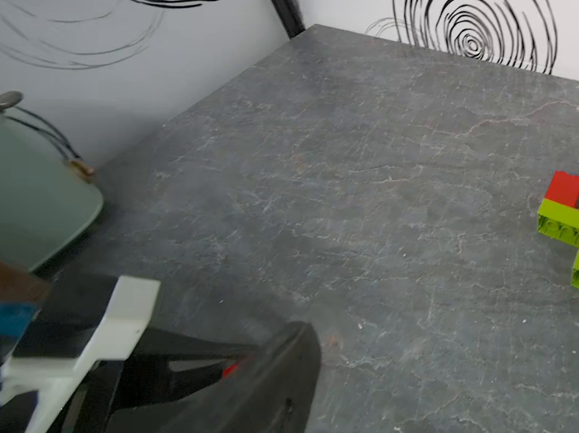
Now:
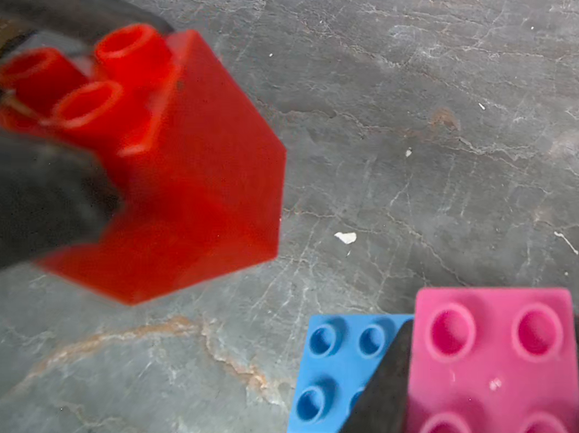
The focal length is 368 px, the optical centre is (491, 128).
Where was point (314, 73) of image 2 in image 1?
[248, 313]
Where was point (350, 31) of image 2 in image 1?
[278, 275]
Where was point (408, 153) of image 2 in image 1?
hidden
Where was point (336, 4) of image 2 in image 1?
[273, 253]
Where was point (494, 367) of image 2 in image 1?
moved
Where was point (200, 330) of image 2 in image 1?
out of view
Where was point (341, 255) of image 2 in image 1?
out of view
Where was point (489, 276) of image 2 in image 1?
out of view
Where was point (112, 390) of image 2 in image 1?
out of view
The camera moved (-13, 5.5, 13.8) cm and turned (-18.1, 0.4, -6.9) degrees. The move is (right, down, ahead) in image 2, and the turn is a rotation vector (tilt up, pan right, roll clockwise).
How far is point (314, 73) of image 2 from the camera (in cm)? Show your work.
Match in image 1: (248, 313)
Lens distortion: small, but non-square pixels can throw off triangulation
Depth ~ 24.6 cm
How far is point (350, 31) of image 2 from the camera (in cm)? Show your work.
Match in image 1: (278, 275)
Lens distortion: small, but non-square pixels can throw off triangulation
Depth ~ 26.3 cm
